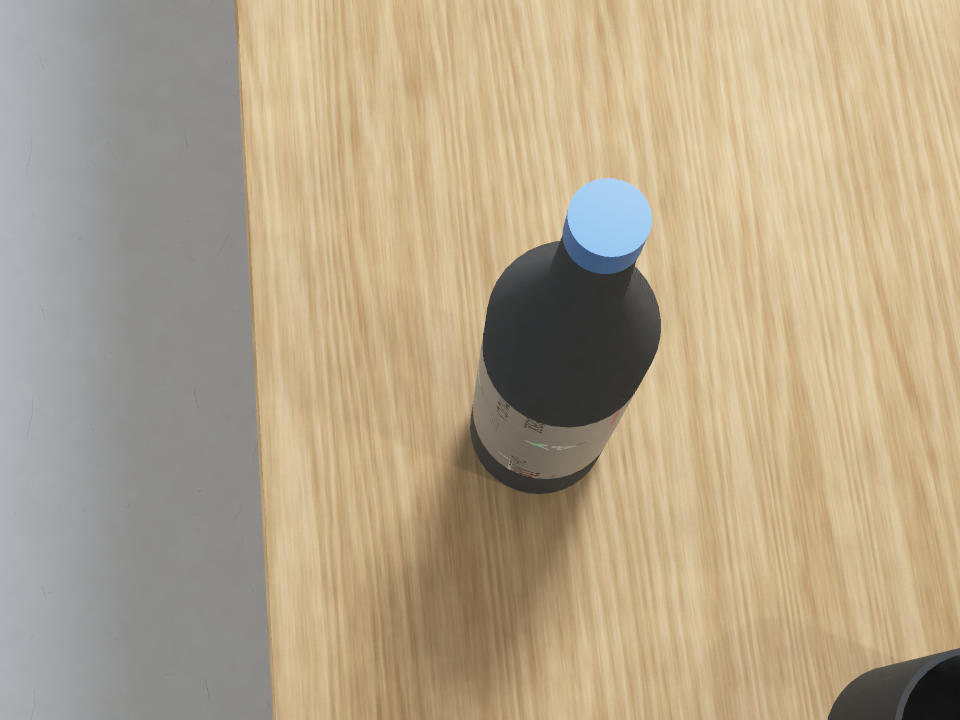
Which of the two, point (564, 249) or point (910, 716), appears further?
point (910, 716)

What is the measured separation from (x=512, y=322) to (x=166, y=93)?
1.346 metres

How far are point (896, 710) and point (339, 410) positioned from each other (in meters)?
0.332

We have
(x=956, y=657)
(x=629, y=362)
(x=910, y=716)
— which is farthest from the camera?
(x=910, y=716)

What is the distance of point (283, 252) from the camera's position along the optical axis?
0.794 metres

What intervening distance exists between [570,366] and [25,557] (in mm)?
1222

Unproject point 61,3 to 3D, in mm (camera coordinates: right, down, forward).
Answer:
(-561, -477, 1833)

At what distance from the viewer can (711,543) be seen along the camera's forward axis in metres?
0.755

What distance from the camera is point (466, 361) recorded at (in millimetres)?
779

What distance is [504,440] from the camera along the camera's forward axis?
67.5cm

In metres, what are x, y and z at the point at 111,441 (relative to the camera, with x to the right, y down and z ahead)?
(-0.447, 0.099, 1.661)

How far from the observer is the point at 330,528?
0.748 meters

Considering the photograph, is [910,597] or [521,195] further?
[521,195]

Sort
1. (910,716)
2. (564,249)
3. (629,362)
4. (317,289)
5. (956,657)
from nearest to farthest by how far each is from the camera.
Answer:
1. (564,249)
2. (629,362)
3. (956,657)
4. (910,716)
5. (317,289)

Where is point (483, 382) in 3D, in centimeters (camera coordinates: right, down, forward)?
(0.2, 1.1, 64.4)

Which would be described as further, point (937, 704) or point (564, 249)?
point (937, 704)

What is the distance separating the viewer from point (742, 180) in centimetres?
82.0

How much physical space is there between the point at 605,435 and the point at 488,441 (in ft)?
0.230

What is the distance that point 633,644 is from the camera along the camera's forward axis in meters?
0.737

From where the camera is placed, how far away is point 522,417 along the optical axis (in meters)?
0.620

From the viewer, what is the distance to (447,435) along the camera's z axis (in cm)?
76.6

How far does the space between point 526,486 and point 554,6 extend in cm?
30.8

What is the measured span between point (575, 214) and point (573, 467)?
0.812 ft
